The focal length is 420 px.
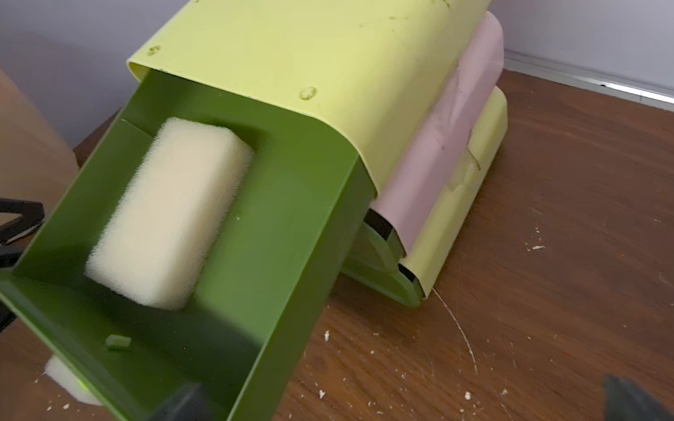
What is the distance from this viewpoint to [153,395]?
23.3 centimetres

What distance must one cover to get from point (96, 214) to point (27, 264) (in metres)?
0.047

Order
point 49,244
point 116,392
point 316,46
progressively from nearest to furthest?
point 116,392 < point 316,46 < point 49,244

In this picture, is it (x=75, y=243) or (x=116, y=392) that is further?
(x=75, y=243)

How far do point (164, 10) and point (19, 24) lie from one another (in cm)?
20.6

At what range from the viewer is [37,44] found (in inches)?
26.02

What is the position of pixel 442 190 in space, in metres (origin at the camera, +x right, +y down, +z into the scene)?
(0.090, -0.016, 0.342)

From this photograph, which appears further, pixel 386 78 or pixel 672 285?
pixel 672 285

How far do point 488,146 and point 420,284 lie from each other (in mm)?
147

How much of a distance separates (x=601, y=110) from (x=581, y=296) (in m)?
0.214

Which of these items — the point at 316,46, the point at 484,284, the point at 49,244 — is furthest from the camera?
the point at 484,284

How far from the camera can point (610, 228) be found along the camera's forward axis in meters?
0.360

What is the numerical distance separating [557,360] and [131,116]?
0.364m

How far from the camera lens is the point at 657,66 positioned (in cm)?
37.9

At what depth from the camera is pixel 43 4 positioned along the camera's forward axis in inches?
25.44

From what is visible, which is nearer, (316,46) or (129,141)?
(316,46)

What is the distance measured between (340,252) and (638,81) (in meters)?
0.390

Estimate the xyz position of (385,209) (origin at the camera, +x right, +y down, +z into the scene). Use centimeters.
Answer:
(3.3, -0.1, 26.6)

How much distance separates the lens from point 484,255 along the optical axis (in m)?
0.387

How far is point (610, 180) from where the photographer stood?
1.259 feet

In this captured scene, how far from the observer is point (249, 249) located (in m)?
0.291

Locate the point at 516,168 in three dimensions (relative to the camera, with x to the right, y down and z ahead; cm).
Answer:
(19.4, -4.2, 42.8)

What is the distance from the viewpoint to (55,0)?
0.652 m
